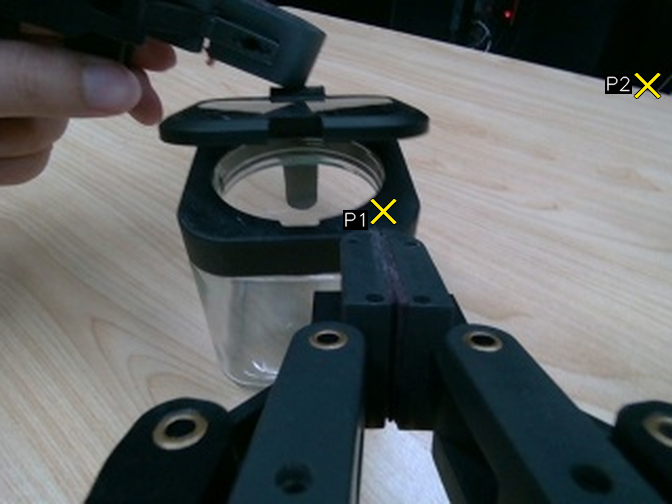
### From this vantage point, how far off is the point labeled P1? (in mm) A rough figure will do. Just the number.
123

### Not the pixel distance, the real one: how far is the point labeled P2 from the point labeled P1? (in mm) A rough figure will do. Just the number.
1753

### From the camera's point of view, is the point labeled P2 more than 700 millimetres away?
yes

